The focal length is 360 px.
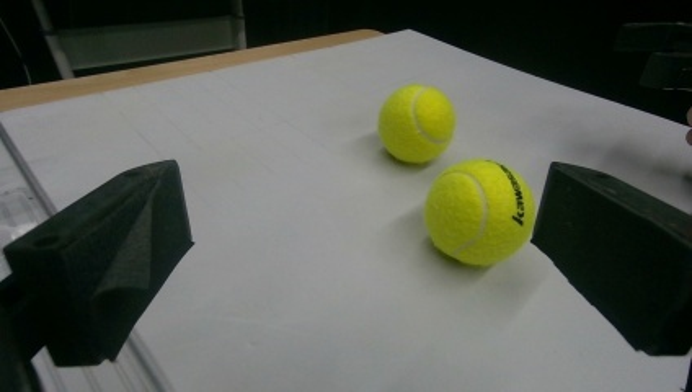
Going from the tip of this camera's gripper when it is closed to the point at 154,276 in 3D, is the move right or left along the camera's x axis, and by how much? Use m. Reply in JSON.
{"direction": "left", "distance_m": 0.044}

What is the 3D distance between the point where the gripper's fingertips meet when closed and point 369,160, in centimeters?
21.2

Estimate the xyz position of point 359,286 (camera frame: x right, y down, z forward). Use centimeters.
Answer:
(0.8, 5.4, 21.2)

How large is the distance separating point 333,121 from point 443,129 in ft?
0.404

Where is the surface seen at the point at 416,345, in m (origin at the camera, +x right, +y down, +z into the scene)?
(0.037, 0.079, 0.187)

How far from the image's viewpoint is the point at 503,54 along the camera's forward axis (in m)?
0.758

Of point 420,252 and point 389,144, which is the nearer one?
point 420,252

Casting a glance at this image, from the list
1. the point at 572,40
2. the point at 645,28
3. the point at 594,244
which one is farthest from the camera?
the point at 572,40

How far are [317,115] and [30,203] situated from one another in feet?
0.803

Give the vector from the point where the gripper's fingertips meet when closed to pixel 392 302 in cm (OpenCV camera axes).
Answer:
(2.2, 6.7, 9.8)

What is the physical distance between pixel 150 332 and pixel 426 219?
0.545 ft

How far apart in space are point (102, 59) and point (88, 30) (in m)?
0.108

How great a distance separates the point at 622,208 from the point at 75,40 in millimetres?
1695

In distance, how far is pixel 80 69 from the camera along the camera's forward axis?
1.331 m

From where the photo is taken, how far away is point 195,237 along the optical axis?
8.93 inches

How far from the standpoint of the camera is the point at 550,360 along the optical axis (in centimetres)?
18.9

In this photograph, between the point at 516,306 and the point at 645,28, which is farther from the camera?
the point at 645,28

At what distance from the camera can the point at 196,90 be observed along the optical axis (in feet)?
1.271

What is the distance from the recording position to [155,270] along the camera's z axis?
0.072 meters

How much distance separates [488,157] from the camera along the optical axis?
1.131 feet

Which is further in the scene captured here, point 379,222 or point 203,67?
point 203,67

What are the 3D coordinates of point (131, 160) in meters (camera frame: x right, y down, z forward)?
(-0.171, -0.028, 0.280)

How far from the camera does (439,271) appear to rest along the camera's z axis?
0.228 meters

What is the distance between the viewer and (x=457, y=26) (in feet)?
2.776

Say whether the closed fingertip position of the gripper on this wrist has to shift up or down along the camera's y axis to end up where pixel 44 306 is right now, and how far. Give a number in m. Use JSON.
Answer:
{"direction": "down", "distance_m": 0.022}

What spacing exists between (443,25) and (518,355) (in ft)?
2.886

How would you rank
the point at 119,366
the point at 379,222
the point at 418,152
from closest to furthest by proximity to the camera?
1. the point at 119,366
2. the point at 379,222
3. the point at 418,152
